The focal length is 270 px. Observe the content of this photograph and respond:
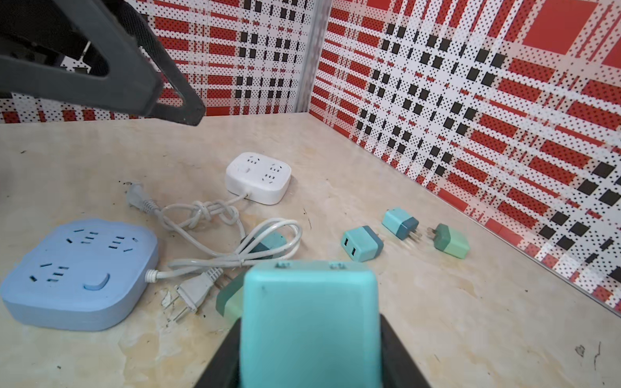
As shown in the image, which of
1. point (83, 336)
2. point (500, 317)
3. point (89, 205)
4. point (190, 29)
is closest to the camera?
point (83, 336)

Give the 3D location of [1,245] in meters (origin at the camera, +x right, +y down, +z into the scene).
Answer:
(-0.313, 0.049, 0.262)

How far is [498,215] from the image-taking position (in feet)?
1.908

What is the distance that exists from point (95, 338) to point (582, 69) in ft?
2.398

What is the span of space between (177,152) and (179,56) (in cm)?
24.7

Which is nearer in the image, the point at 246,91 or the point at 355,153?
the point at 355,153

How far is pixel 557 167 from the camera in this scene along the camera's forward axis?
49.3cm

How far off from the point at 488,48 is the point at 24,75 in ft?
2.168

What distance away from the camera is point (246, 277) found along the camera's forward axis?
78mm

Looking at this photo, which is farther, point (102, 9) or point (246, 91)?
point (246, 91)

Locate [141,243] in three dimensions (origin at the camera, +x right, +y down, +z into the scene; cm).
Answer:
(-17.6, 4.8, 27.2)

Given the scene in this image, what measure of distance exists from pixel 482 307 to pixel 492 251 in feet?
0.498

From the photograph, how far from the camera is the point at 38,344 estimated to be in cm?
21.1

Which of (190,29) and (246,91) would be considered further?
(246,91)

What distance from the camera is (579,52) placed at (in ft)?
1.422

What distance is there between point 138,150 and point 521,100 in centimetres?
70.4

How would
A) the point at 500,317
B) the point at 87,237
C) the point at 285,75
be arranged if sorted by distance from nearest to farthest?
the point at 87,237, the point at 500,317, the point at 285,75

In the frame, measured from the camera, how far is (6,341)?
0.207 metres

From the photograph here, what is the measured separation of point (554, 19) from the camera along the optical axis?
1.450 ft

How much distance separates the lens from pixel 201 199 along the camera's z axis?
1.296ft

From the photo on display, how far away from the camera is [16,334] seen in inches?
8.33

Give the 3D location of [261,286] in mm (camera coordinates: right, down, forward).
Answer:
(-14, 24, 76)

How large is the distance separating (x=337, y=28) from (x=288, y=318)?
0.819 m
